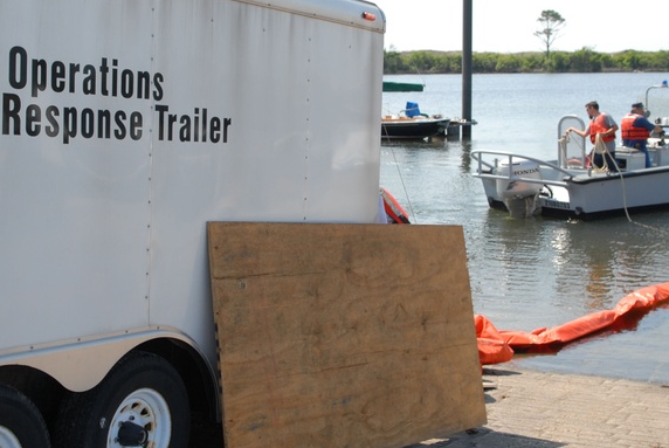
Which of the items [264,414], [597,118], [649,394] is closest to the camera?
[264,414]

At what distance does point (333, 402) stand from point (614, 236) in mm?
15454

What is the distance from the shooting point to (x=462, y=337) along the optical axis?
7.09 meters

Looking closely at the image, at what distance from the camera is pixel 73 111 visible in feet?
16.2

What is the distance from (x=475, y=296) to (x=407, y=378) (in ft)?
26.5

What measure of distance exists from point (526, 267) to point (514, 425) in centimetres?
1007

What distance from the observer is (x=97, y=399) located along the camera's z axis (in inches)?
203

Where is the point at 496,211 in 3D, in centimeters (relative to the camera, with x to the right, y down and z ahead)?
(365, -29, 2439)

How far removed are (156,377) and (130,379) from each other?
0.66 ft

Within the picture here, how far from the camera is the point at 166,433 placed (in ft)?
18.4

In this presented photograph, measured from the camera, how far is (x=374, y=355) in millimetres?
6462

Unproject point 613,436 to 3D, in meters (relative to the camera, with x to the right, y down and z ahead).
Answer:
(1.84, 1.41, 7.22)

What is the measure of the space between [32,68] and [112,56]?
508mm

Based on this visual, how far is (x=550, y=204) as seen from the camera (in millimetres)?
22896

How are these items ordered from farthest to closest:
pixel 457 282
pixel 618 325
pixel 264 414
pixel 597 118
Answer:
pixel 597 118
pixel 618 325
pixel 457 282
pixel 264 414

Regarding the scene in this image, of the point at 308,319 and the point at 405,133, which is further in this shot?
the point at 405,133

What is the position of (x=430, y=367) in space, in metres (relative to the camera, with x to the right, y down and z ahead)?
(0.61, 0.90, 6.83)

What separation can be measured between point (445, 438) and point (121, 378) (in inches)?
97.1

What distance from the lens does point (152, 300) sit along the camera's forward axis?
5413 millimetres

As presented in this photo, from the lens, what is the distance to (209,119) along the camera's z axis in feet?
18.9

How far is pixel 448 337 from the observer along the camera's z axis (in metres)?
6.99

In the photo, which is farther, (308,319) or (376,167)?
(376,167)

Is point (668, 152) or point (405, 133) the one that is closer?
point (668, 152)
